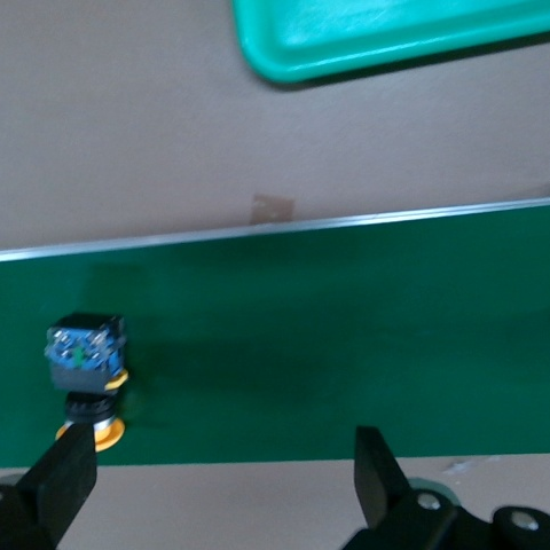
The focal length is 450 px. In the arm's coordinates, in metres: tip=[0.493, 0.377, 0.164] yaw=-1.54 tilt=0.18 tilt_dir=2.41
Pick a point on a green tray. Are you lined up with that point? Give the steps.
Green tray: pixel (295, 40)
Spot straight below the gripper: (258, 338)
Gap right in the image: about 0.018 m
Gap up in the image: about 0.175 m
Image right, in the arm's axes = (cos(yaw), sin(yaw)) = (cos(-1.54), sin(-1.54)) = (0.031, -1.000)
Image up, in the arm's axes = (-sin(yaw), cos(yaw)) = (1.000, 0.031)
Move = gap right * image right + gap up * image up = 0.018 * (0.031, -1.000) + 0.175 * (1.000, 0.031) = (0.176, -0.013) m
New position = tip + move = (0.493, 0.377) + (0.176, -0.013) = (0.669, 0.364) m
Distance to move = sqrt(0.176^2 + (-0.013)^2) = 0.176 m
Lined up (within 0.02 m)? 0.176 >= 0.02, so no
